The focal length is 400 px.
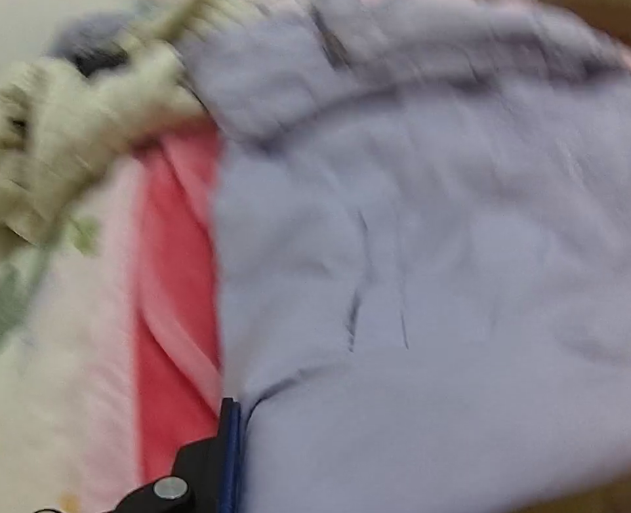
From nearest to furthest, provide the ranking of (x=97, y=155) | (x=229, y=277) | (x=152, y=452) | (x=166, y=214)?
(x=152, y=452) → (x=229, y=277) → (x=166, y=214) → (x=97, y=155)

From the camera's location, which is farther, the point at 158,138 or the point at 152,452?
the point at 158,138

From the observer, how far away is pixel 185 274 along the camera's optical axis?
0.292 m

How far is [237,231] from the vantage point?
27.8cm

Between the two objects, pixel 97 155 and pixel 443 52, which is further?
pixel 97 155

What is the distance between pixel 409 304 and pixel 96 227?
319mm

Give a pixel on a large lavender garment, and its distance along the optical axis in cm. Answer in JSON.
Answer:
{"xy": [456, 267], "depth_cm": 22.1}

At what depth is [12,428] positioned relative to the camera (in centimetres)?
28.2

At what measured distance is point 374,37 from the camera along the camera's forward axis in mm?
366

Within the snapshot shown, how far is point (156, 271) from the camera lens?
11.79 inches

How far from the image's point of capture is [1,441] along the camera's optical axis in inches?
10.77

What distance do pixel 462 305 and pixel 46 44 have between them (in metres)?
0.902

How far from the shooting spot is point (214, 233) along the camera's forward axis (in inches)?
11.53

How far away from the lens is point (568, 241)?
0.217m

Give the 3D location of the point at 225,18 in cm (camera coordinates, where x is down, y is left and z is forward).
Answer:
(-34.5, 11.3, 50.3)

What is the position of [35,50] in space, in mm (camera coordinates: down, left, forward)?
(-443, 524, 595)

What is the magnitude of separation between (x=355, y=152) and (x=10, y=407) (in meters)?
0.395

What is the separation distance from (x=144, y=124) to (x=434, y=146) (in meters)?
0.297

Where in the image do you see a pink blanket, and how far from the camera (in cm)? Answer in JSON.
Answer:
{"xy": [166, 301], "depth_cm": 27.7}
